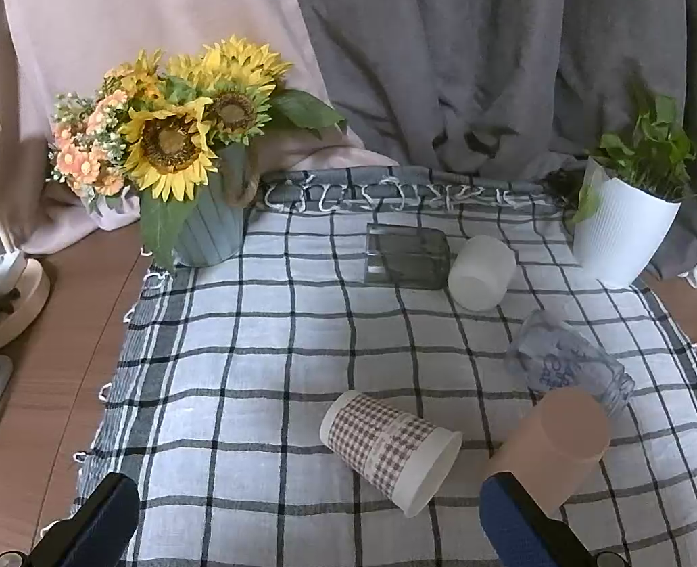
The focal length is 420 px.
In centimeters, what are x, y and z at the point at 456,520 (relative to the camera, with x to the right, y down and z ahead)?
(8.8, 17.8, 27.5)

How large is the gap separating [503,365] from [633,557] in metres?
0.230

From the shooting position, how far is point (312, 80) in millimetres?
522

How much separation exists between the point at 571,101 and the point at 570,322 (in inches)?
13.87

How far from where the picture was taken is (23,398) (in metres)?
0.353

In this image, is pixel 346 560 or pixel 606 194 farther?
pixel 606 194

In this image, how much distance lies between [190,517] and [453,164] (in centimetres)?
57.1

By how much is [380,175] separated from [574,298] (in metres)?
0.321

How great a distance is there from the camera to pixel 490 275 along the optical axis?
1.367ft

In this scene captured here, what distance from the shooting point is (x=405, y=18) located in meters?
0.425

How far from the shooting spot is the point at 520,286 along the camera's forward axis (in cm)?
48.6

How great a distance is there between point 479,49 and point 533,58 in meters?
0.085

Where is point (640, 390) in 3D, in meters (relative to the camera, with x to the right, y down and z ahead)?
(0.327, 0.099, 0.366)

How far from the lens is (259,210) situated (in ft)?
1.968

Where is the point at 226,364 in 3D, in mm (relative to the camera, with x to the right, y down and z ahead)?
(-119, 77, 388)

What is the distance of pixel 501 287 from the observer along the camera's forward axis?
0.423 meters

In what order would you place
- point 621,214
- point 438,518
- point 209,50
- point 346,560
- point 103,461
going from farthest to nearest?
point 621,214 > point 209,50 > point 103,461 > point 438,518 > point 346,560

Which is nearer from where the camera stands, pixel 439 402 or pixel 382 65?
pixel 439 402

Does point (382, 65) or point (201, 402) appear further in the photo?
point (382, 65)

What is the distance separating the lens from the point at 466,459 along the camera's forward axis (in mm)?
316

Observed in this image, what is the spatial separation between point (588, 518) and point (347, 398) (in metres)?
0.236

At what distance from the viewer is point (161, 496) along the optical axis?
0.281 metres

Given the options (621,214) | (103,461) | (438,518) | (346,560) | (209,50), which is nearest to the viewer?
(346,560)
